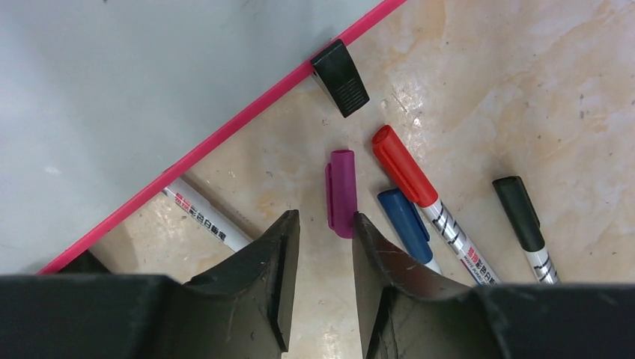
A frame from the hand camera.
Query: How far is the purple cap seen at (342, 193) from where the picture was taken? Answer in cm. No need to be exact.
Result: 15cm from the camera.
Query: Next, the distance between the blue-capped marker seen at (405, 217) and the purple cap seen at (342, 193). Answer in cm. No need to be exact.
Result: Best guess: 3cm.
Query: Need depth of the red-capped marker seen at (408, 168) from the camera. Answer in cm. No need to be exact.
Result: The camera is 15cm from the red-capped marker seen at (408, 168).
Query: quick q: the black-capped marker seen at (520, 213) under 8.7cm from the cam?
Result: no
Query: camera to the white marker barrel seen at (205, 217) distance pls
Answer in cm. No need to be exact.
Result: Maybe 15cm.
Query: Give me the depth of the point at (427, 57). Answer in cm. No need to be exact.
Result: It's roughly 14cm from the lens.
